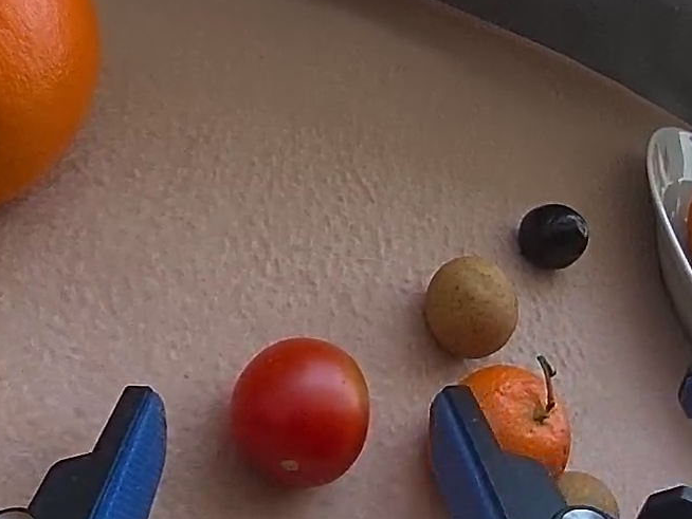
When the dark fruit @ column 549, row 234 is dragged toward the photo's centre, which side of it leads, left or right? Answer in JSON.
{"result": "left"}
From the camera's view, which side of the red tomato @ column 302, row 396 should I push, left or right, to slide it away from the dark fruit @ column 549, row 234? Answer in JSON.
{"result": "right"}
